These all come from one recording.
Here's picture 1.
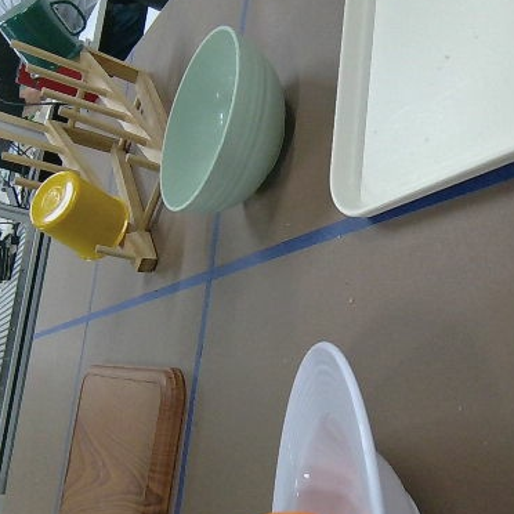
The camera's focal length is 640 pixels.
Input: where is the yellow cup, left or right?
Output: Left.
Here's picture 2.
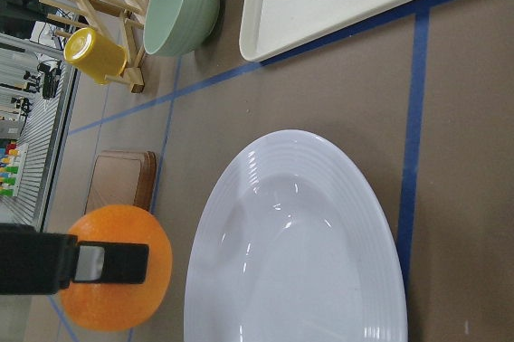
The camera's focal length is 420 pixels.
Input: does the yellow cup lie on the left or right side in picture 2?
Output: Left.
